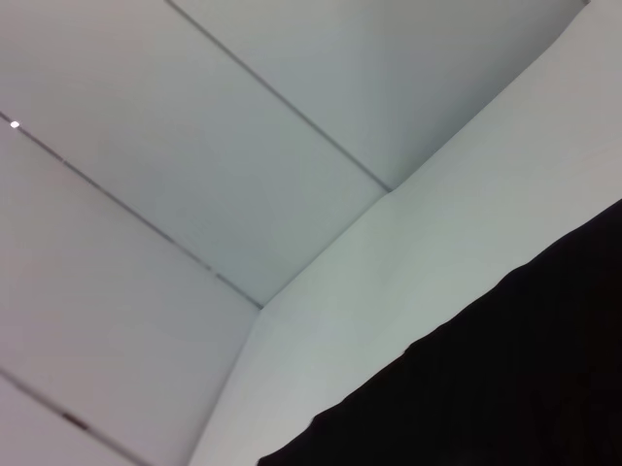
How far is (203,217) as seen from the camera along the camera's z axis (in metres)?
1.144

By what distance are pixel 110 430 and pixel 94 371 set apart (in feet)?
0.326

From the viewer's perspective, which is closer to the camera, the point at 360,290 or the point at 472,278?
the point at 472,278

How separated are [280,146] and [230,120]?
0.308ft

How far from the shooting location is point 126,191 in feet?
3.759

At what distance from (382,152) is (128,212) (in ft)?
1.741

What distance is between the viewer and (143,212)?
3.829 feet

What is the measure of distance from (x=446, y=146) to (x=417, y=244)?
9.58 inches

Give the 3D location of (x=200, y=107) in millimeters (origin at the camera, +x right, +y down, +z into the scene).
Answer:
(-198, -217, 1002)

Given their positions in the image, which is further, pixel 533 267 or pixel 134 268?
pixel 134 268

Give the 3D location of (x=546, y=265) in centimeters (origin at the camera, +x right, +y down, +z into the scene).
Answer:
(18.1, 2.4, 46.8)

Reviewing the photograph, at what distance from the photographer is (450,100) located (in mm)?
903

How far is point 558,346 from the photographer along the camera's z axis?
1.294 ft

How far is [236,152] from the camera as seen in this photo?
104.0 centimetres

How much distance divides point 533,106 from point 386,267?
0.272 meters

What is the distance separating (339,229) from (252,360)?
0.937ft

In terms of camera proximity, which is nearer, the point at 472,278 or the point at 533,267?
the point at 533,267

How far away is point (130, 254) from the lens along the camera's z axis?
44.50 inches

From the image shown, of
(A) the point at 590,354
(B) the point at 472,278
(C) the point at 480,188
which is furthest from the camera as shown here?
(C) the point at 480,188

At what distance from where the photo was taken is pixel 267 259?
3.840ft

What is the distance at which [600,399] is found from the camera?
33.7cm

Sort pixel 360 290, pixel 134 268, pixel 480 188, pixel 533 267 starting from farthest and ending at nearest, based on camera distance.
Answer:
pixel 134 268
pixel 360 290
pixel 480 188
pixel 533 267

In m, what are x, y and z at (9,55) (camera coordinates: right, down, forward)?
(-0.532, -0.310, 1.026)
